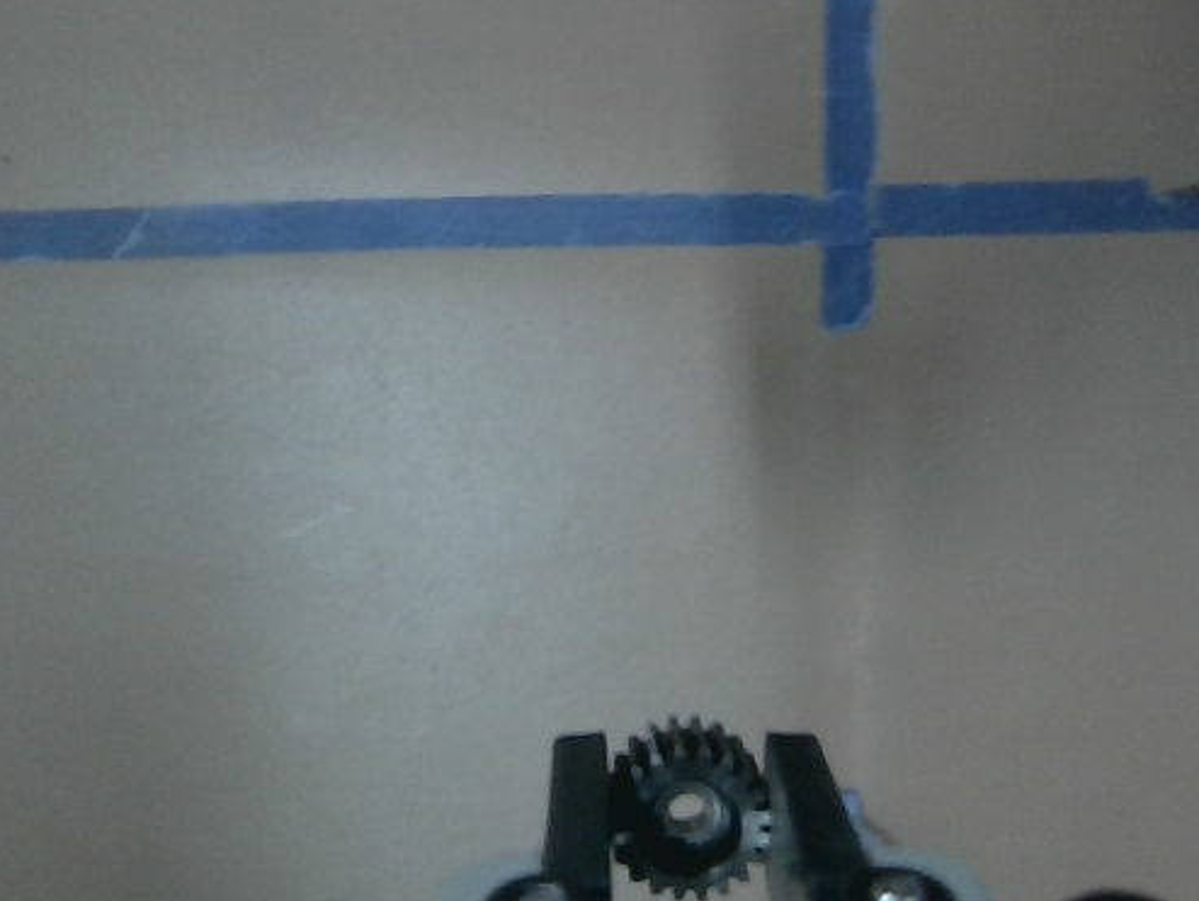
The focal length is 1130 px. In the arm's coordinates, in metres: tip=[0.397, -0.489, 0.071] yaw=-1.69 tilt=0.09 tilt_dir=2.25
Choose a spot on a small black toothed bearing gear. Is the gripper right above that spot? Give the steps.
Small black toothed bearing gear: pixel (690, 797)
Where the gripper would land: (685, 804)
Offset right in the image ~ 0.002 m
Offset up in the image ~ 0.002 m
Image right, in the arm's axes = (cos(yaw), sin(yaw)) = (cos(-1.69), sin(-1.69)) = (-0.119, -0.993)
Image up, in the arm's axes = (-sin(yaw), cos(yaw)) = (0.993, -0.119)
Move = offset right * image right + offset up * image up = 0.002 * (-0.119, -0.993) + 0.002 * (0.993, -0.119) = (0.002, -0.002) m
Target = tip + move = (0.397, -0.489) + (0.002, -0.002) = (0.399, -0.491) m
Length of the move = sqrt(0.002**2 + (-0.002)**2) = 0.003 m
Lined up (within 0.02 m)? 0.003 < 0.02, so yes
